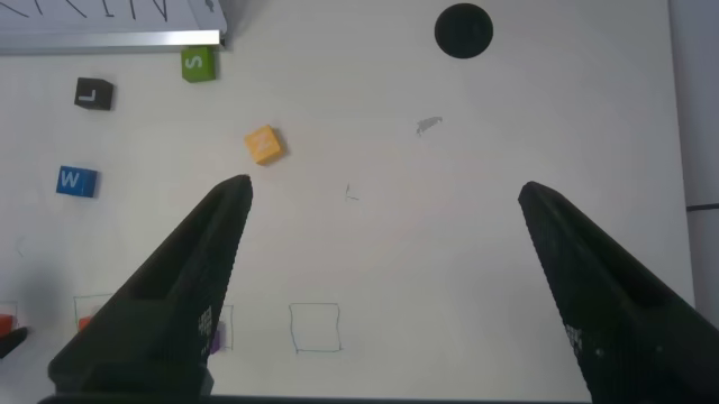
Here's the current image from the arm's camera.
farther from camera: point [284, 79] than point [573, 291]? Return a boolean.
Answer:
True
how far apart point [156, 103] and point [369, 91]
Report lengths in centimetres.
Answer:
Around 22.9 cm
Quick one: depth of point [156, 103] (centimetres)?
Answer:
Around 39.0 cm
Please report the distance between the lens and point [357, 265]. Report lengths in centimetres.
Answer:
Around 36.5 cm
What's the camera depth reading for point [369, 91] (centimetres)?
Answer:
Around 37.4 cm
